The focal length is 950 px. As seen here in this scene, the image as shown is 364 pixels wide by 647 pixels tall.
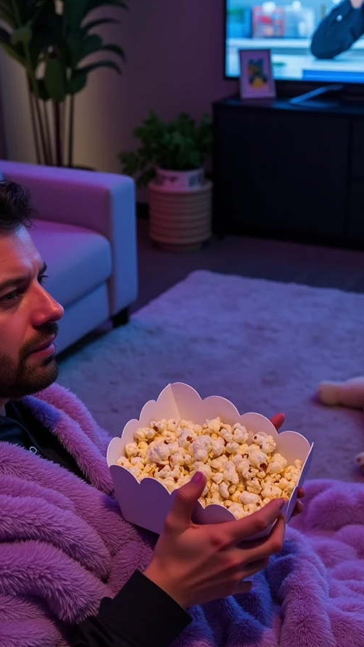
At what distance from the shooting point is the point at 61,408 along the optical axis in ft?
4.70

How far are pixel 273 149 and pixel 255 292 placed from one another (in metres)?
0.83

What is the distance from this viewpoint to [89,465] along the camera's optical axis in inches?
51.7

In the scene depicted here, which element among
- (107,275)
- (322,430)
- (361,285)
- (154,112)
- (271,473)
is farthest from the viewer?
(154,112)

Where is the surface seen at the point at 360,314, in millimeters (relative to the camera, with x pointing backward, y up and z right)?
(-3637, 34, 679)

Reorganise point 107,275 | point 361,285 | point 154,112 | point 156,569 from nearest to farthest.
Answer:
1. point 156,569
2. point 107,275
3. point 361,285
4. point 154,112

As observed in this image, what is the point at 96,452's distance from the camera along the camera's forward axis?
1.34 meters

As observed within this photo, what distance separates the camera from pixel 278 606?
1.24 meters

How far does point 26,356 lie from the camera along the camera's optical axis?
1.16 meters

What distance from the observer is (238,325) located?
3.57m

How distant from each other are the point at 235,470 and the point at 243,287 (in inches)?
107

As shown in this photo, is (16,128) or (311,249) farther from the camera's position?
(16,128)

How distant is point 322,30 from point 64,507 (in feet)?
12.0

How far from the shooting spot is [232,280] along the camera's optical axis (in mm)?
4039

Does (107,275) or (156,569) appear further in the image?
(107,275)

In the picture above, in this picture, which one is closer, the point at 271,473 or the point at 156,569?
the point at 156,569

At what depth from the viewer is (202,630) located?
115 cm

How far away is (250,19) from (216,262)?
1.19 m

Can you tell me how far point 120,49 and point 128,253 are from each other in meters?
1.49

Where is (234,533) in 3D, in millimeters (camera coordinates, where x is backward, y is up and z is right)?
(-1073, -238, 59)

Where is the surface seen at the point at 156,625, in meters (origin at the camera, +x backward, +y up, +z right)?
(-1.03, -0.33, -0.03)

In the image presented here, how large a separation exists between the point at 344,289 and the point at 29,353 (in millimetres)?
2930

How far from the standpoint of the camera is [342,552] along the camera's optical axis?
4.92 ft
